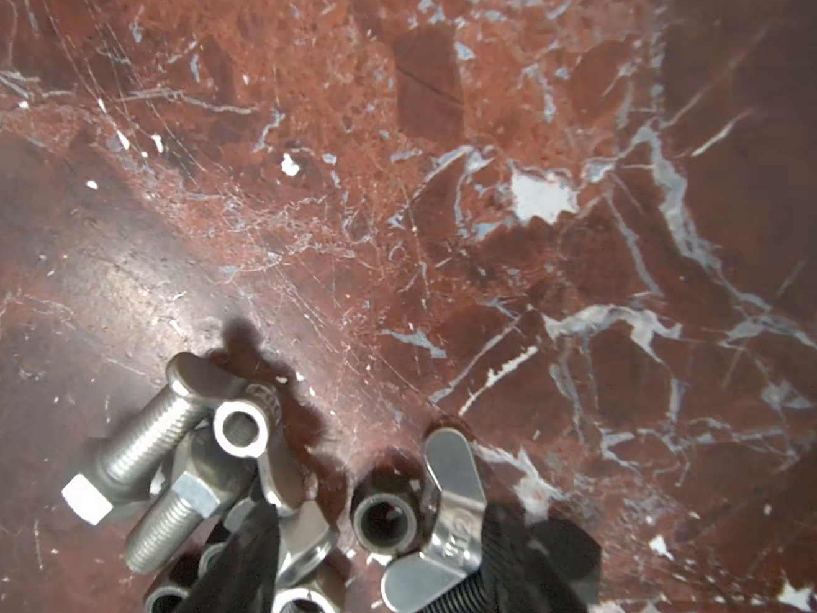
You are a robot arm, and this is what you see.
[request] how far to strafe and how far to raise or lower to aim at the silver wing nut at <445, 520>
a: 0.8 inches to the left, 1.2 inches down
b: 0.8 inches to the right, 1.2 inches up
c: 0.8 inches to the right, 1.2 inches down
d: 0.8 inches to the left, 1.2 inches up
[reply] c: 0.8 inches to the right, 1.2 inches down
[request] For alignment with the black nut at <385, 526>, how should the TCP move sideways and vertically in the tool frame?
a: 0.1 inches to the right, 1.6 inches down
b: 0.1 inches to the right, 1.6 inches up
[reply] a: 0.1 inches to the right, 1.6 inches down
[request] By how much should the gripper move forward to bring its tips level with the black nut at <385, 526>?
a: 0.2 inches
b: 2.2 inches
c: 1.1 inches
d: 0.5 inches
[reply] c: 1.1 inches
